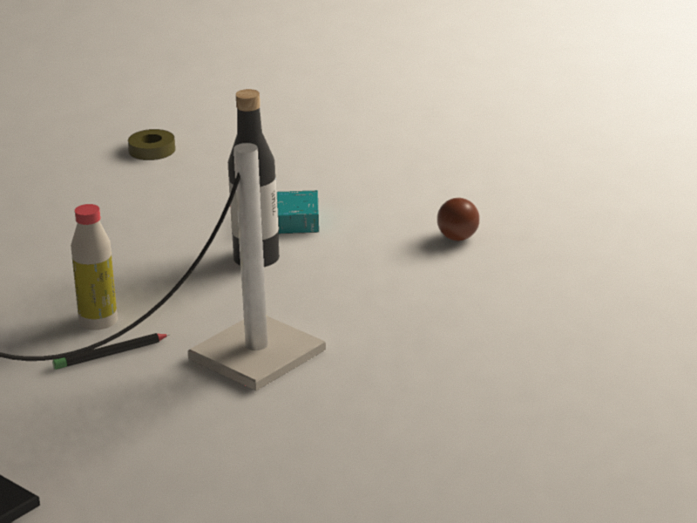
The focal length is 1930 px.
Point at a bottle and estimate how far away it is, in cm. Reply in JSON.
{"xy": [92, 270], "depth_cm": 232.1}
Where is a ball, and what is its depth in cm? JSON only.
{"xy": [458, 219], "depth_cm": 250.6}
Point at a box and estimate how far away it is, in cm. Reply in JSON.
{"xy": [298, 212], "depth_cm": 256.5}
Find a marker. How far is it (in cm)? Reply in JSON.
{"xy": [109, 350], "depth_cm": 229.8}
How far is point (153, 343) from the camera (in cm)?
232.1
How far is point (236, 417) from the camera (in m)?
2.179
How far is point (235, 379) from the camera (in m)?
2.242
